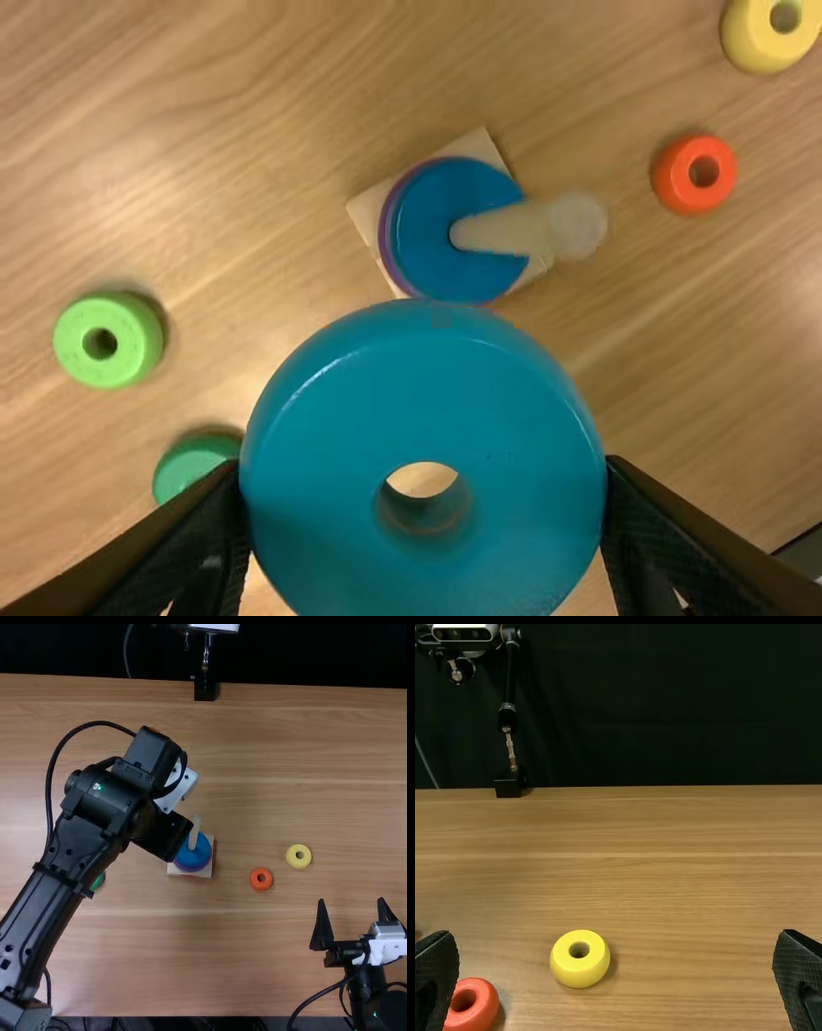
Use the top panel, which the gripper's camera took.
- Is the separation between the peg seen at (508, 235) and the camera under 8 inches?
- yes
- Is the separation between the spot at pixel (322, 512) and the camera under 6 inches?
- yes
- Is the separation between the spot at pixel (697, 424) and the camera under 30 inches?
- yes
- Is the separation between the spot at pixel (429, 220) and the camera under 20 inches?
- yes
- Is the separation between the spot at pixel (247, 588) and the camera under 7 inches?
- no
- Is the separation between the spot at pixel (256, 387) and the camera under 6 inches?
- no
